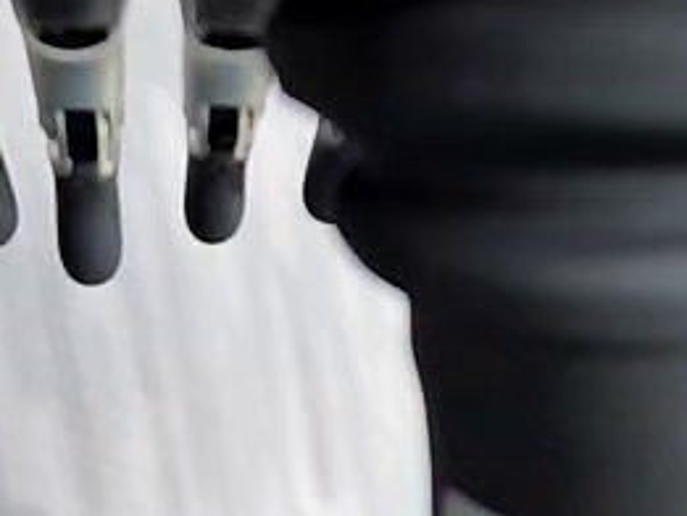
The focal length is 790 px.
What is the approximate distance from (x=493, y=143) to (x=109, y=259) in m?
0.132

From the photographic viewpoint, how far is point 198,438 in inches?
33.39

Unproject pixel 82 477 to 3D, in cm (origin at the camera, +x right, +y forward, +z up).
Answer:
(-24.1, 69.4, -20.3)

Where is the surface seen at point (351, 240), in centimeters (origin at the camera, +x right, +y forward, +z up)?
(0.0, 7.1, 0.1)

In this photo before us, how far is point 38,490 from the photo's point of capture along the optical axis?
0.645 meters

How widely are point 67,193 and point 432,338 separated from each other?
4.49 inches

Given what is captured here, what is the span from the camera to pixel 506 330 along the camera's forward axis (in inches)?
2.57

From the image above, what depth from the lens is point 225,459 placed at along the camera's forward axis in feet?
2.892

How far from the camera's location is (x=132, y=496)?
2.459 ft

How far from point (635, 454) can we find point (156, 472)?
76.9 centimetres

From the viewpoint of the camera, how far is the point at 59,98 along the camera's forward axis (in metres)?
0.138

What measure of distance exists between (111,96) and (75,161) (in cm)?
1.7

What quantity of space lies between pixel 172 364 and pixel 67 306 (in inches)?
6.12

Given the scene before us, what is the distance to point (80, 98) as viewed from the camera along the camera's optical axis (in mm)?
139

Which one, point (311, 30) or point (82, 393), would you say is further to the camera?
point (82, 393)

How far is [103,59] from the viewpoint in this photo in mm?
130

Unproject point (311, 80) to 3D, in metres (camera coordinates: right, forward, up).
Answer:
(-0.003, 0.064, 0.013)

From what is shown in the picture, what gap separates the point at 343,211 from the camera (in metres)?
0.069

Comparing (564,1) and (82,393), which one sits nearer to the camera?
(564,1)
